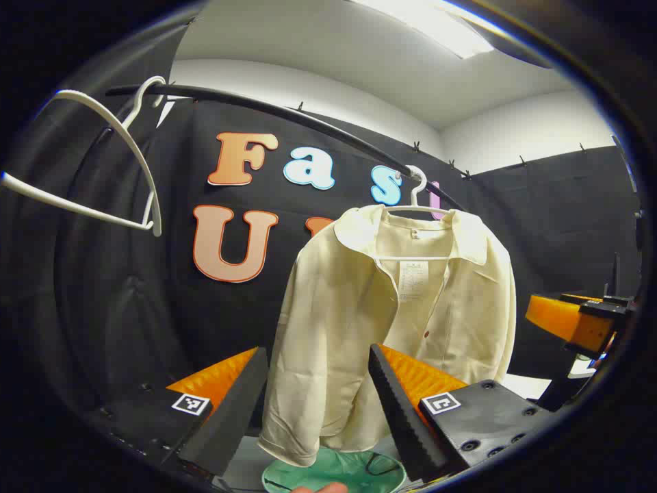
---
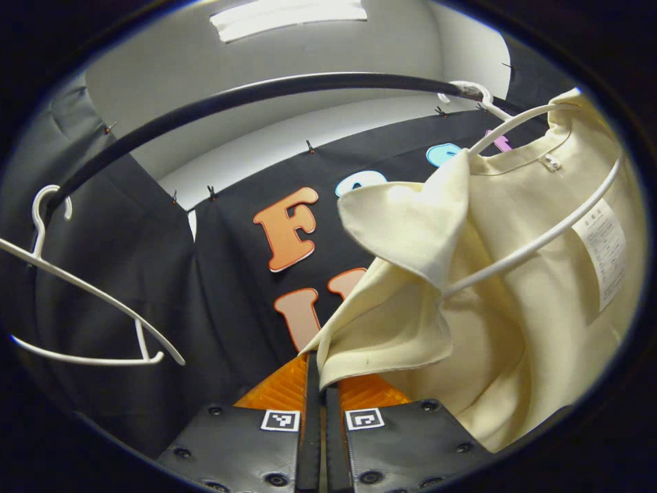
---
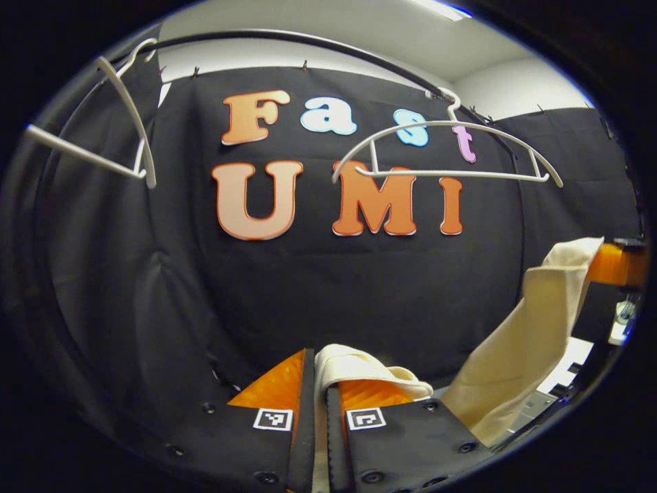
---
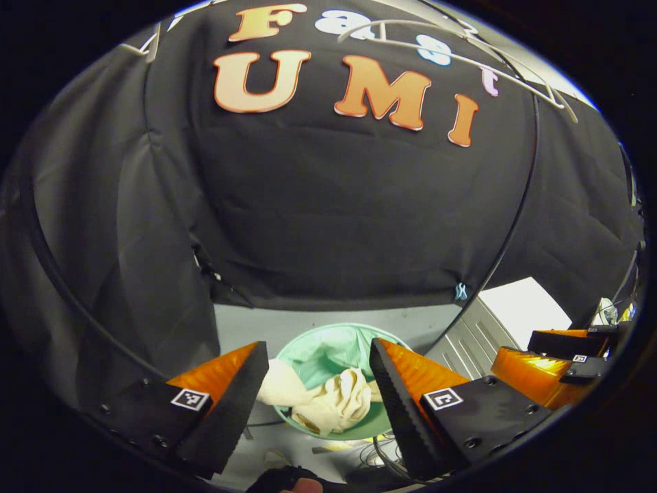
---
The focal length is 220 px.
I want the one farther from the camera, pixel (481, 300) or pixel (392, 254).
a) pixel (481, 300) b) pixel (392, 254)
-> b)
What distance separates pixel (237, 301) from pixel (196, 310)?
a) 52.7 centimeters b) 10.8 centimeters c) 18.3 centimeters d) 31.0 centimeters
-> d)
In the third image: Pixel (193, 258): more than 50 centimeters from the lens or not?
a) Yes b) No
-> a)
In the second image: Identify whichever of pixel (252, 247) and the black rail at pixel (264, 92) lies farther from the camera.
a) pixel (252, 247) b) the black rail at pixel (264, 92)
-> a)
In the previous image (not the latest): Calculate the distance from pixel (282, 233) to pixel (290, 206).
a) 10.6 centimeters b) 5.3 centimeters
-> a)
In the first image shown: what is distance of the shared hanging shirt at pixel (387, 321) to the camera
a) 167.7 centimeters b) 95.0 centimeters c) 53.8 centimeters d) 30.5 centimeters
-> d)
